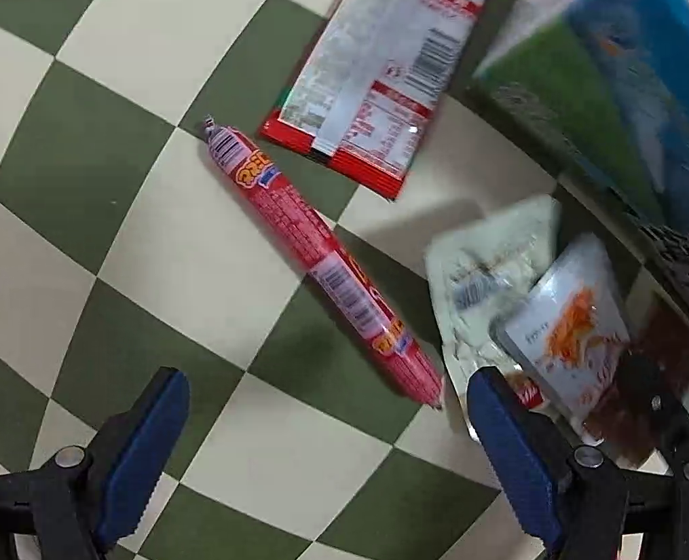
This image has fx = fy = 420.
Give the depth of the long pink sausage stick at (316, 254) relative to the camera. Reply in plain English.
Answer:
The distance from the camera to the long pink sausage stick at (316, 254) comes out to 16.0 cm.
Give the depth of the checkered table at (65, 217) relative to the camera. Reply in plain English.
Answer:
The distance from the camera to the checkered table at (65, 217) comes out to 15.1 cm.
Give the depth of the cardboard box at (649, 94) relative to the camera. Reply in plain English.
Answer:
The distance from the camera to the cardboard box at (649, 94) comes out to 9.1 cm.
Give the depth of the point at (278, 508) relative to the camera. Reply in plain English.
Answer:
The distance from the camera to the point at (278, 508) comes out to 18.3 cm.
